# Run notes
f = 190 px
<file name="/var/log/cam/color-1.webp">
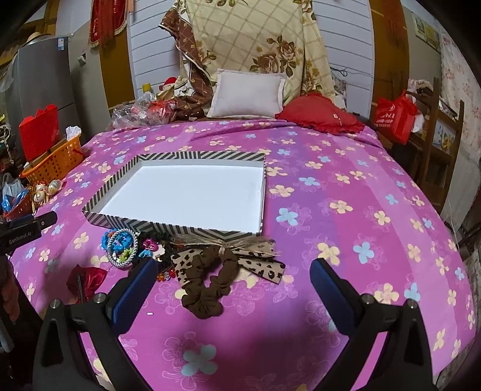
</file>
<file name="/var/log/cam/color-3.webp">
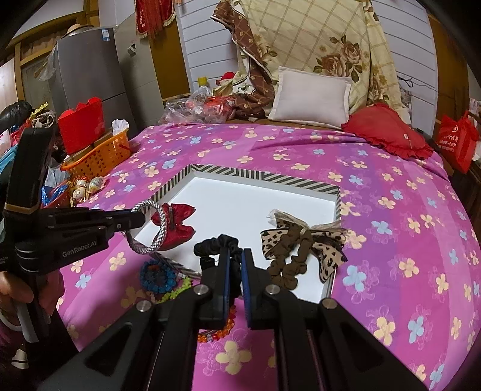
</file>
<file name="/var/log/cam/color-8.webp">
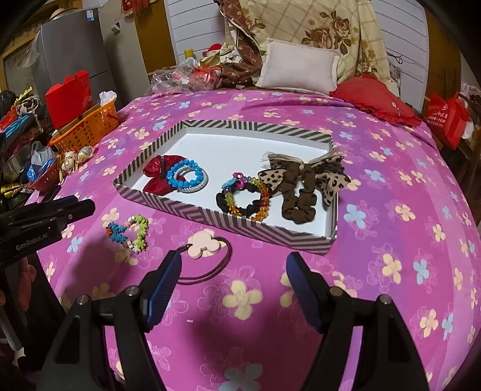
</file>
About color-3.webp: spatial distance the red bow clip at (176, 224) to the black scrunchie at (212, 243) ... 18.3 centimetres.
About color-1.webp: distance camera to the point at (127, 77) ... 100.6 centimetres.
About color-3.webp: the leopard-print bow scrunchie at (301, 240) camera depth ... 22.2 centimetres.
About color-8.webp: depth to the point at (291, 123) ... 40.1 centimetres.
